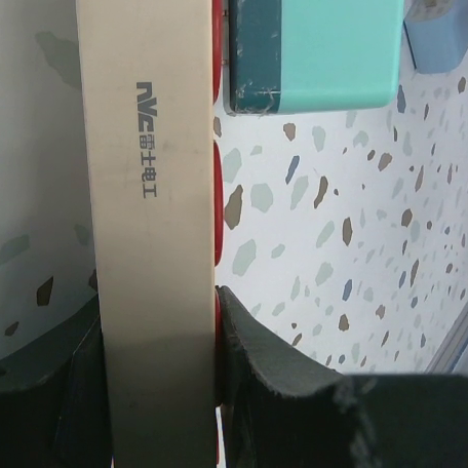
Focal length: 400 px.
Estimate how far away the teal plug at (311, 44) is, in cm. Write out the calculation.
True size ≈ 4.4 cm
Endpoints: (229, 44), (399, 44)
Size in the image = 399 - 229 = 170 px
Distance from the camera = focal length · true size / size in the image = 400 · 4.4 / 170 = 10.4 cm
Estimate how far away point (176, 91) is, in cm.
8.5
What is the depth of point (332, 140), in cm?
23.0
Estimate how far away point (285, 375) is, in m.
0.069
